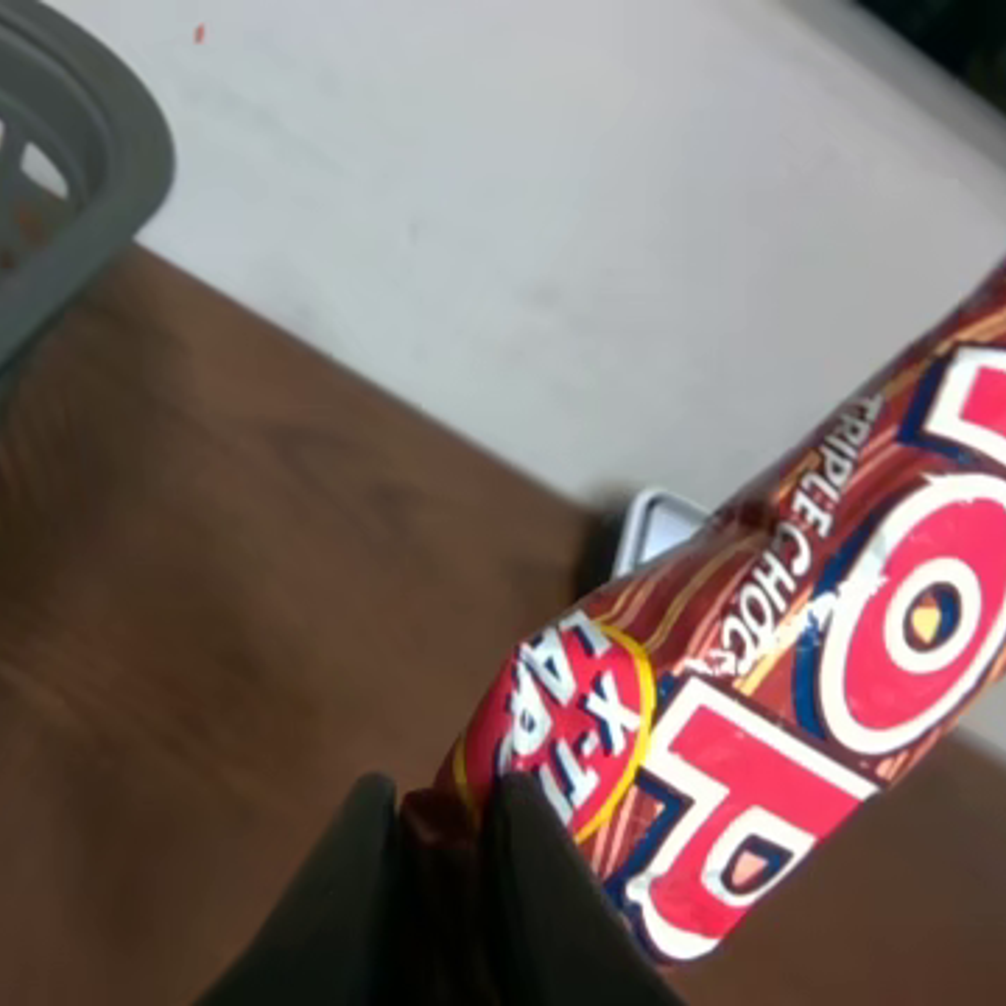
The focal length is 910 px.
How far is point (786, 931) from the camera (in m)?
0.60
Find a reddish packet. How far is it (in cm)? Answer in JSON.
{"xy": [747, 683], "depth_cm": 9.5}
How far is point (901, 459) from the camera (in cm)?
10.0
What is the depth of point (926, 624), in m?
0.10
